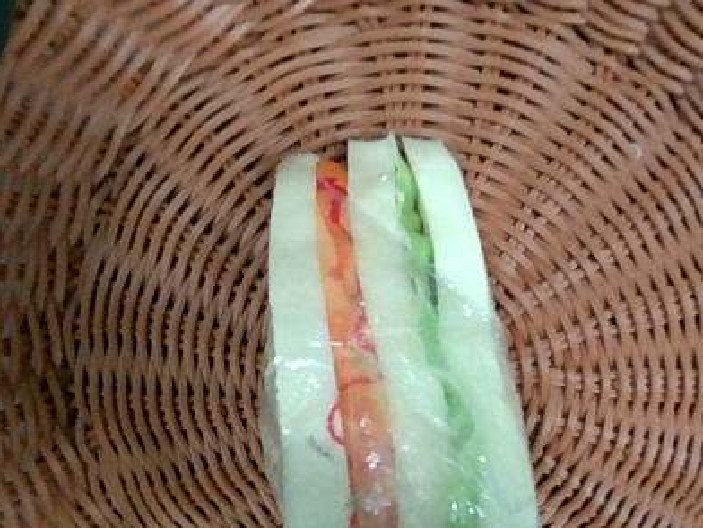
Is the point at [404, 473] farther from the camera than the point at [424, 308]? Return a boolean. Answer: False
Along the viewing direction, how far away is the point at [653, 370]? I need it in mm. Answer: About 197 mm from the camera.
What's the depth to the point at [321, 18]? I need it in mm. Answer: 206 mm from the camera.
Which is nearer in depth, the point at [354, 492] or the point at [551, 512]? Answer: The point at [354, 492] sits closer.
